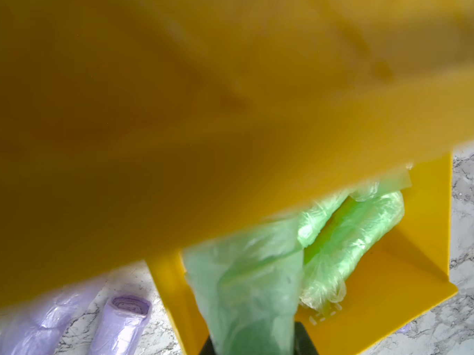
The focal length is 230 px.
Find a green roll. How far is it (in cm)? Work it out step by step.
Pixel: (362, 220)
Endpoints: (302, 303), (382, 195)
Size in pixels = √((382 - 302)² + (303 - 195)²) = 134 px
Actual size ≈ 8.9 cm
Distance = focal length · actual size / size in pixels = 230 · 8.9 / 134 = 15.3 cm
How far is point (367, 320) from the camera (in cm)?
16.1
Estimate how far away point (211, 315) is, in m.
0.067
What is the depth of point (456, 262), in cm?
39.2
